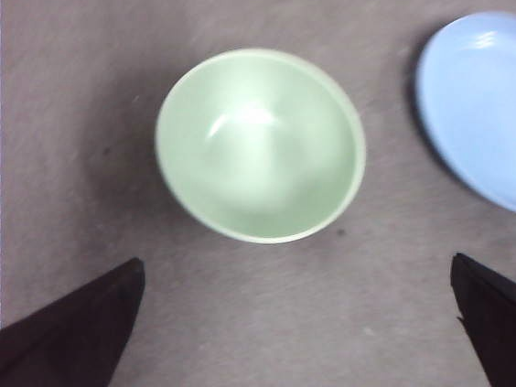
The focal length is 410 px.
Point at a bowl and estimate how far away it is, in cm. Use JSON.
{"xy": [262, 144], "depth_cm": 33.8}
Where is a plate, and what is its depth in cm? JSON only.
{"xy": [508, 113], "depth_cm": 39.4}
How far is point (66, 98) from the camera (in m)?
0.312
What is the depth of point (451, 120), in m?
0.376
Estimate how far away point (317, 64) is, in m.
0.373
